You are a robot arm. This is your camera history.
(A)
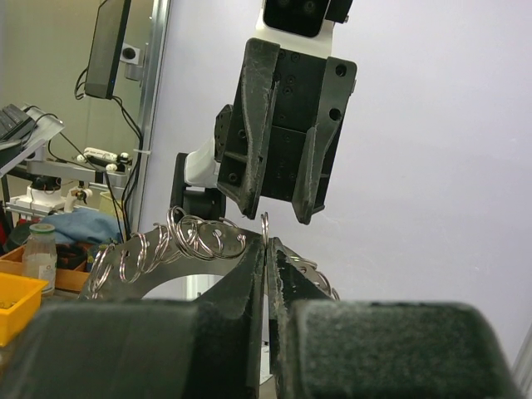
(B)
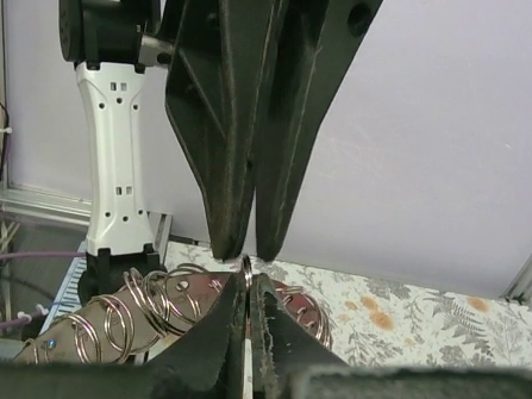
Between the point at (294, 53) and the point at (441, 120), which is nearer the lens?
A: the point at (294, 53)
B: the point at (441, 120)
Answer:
A
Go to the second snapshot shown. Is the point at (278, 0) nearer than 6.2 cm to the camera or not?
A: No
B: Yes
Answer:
A
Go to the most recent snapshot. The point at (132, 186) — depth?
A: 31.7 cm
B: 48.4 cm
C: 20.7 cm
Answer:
B
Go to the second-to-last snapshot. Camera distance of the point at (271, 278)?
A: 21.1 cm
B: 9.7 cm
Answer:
B
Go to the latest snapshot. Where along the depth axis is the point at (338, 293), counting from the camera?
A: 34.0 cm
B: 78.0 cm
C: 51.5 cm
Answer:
B
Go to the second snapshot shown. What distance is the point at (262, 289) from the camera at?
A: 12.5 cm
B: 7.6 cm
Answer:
A
